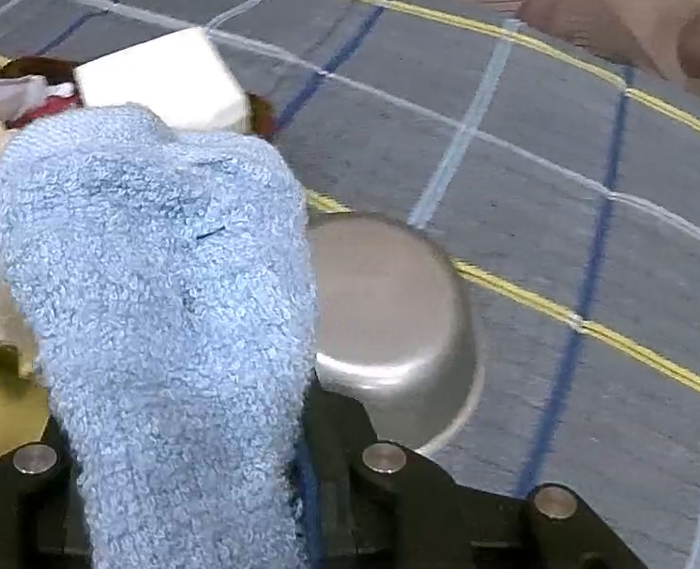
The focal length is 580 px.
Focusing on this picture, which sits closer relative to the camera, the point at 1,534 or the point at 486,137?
the point at 1,534

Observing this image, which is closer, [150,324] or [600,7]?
[150,324]

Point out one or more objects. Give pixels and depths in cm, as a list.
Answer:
- blue sock (157, 296): 8.8 cm

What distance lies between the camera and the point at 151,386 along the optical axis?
0.080 metres

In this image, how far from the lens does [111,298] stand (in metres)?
0.085

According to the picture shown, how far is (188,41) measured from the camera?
265mm

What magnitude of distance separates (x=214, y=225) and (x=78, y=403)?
4.1 centimetres

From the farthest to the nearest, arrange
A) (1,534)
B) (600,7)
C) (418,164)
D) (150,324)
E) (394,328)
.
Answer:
(600,7) > (418,164) > (394,328) > (150,324) > (1,534)

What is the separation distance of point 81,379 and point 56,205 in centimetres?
3.3

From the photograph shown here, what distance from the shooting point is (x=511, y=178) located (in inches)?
13.45

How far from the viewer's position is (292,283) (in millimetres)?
103

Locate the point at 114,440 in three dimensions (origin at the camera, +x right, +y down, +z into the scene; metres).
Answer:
(-0.031, 0.023, 0.074)

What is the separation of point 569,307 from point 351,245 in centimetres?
12.9

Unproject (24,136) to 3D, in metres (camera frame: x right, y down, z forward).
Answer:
(-0.061, -0.027, 0.094)

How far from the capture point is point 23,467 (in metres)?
0.071

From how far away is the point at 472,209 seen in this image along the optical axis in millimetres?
325

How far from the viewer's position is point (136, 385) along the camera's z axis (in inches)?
3.12
